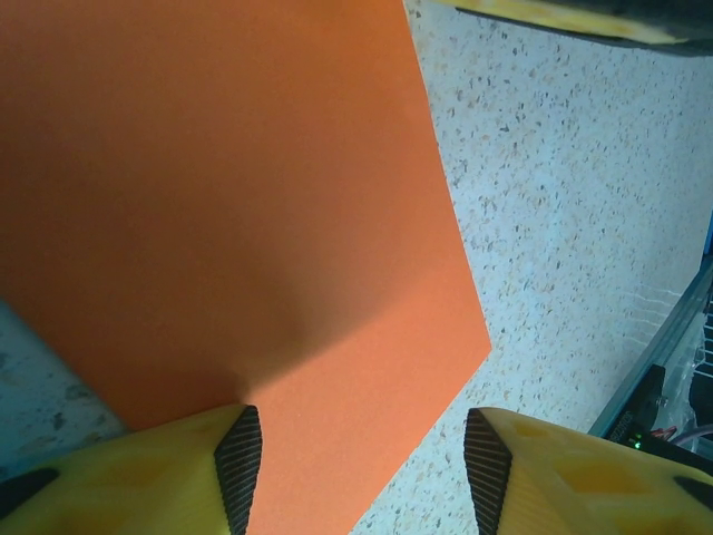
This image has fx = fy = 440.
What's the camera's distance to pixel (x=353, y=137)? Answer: 3.8 inches
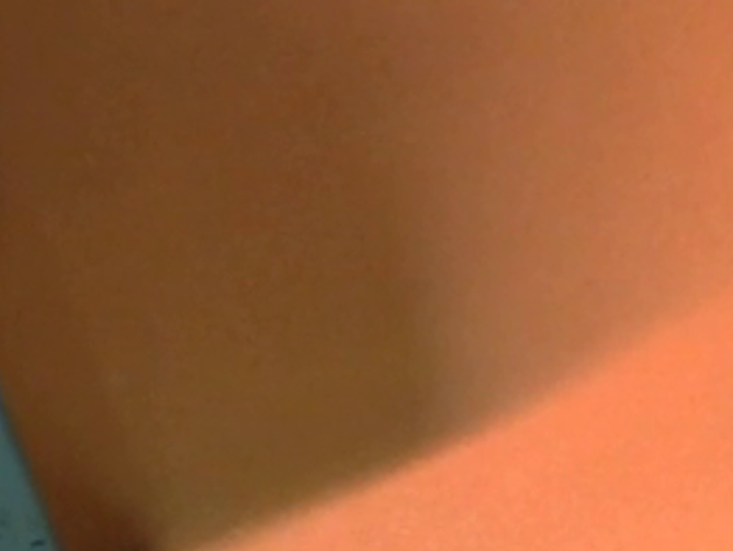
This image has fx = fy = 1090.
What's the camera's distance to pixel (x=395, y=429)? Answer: 4.1 inches
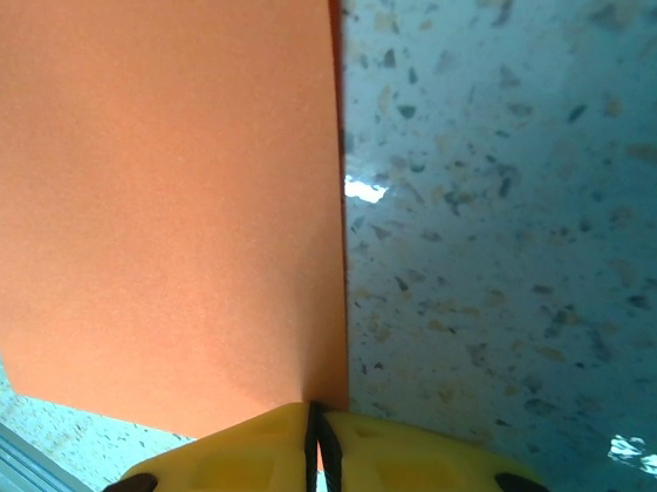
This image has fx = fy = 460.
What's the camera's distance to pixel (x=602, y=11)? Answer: 1.5 inches
